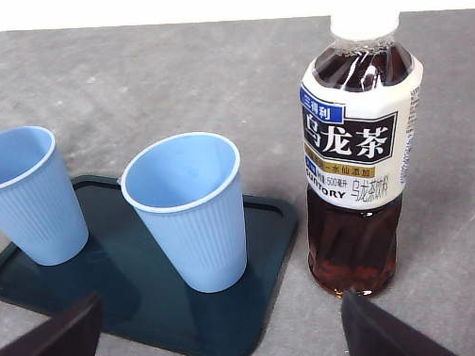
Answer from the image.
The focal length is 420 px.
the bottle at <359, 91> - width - 5.5 centimetres
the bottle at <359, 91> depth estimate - 19.6 centimetres
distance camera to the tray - 33.5 centimetres
